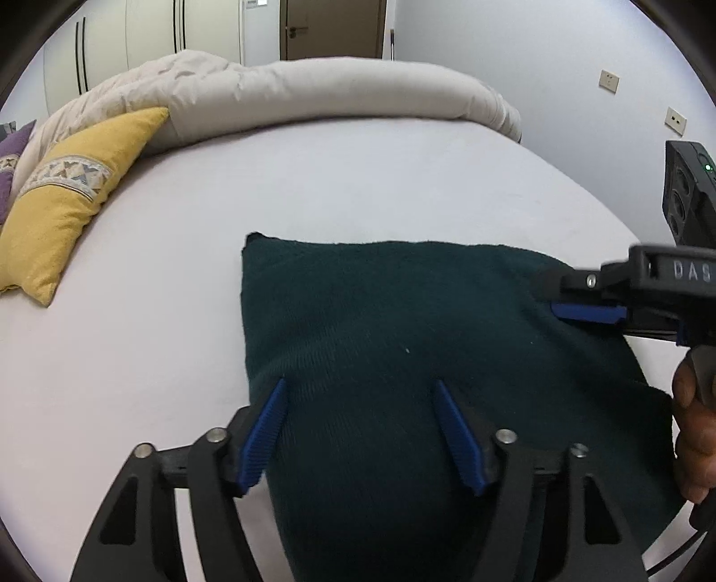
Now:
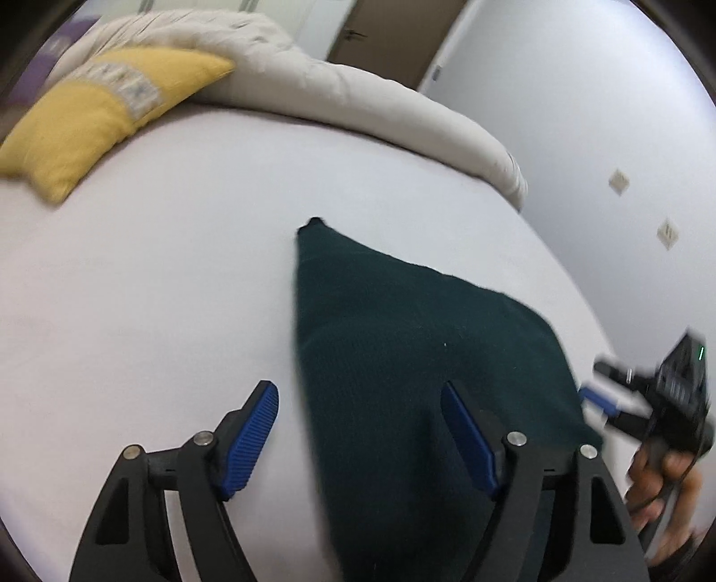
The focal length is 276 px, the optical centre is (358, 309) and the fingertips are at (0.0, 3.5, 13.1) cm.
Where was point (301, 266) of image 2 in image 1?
[244, 294]
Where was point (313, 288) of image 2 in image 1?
[256, 314]
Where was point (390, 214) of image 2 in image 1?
[355, 194]
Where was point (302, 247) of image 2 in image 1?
[244, 271]
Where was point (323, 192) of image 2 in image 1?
[278, 196]
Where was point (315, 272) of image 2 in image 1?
[258, 297]
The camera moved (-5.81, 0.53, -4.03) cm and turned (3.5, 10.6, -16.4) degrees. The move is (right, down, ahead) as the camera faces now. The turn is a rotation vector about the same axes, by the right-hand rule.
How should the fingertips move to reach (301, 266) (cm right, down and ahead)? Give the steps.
Same point in image 1: (244, 294)
Lens distortion: small
Without the rotation = (244, 294) rotated by (-3.5, -10.6, 16.4) degrees = (188, 268)
Disparity in x = 188 - 301 = -113 px
Pixels from centre = 188 - 358 = -170 px
Depth = (focal length · move right - pixels from centre · move ahead) / disparity = (276 · (-5.81) - (-170) · (-4.03)) / (-113) = (-1603.56 - 685.1) / (-113) = -2288.66 / (-113) = 20.3 cm
Right of the camera = (x - centre x) · depth / focal length = (301 - 358) · 20.3 / 276 = -4.2 cm
Down from the camera = (y - centre y) · depth / focal length = (266 - 309) · 20.3 / 276 = -3.2 cm
From the fingertips = (right, down, depth) - fingertips = (-4.2, -3.2, 20.3) - (0.0, 3.5, 13.1) = (-4.2, -6.7, 7.2) cm
Between the fingers? no
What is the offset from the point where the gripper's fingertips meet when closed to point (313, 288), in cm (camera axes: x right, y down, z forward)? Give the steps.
Same point in image 1: (256, 314)
Lens distortion: small
Without the rotation = (256, 314) rotated by (-3.5, -10.6, 16.4) degrees = (194, 293)
Disparity in x = 194 - 313 = -119 px
Pixels from centre = 194 - 358 = -164 px
Depth = (focal length · move right - pixels from centre · move ahead) / disparity = (276 · (-5.81) - (-164) · (-4.03)) / (-119) = (-1603.56 - 660.92) / (-119) = -2264.48 / (-119) = 19.0 cm
Right of the camera = (x - centre x) · depth / focal length = (313 - 358) · 19.0 / 276 = -3.1 cm
Down from the camera = (y - centre y) · depth / focal length = (288 - 309) · 19.0 / 276 = -1.4 cm
From the fingertips = (right, down, depth) - fingertips = (-3.1, -1.4, 19.0) - (0.0, 3.5, 13.1) = (-3.1, -4.9, 5.9) cm
Between the fingers? no
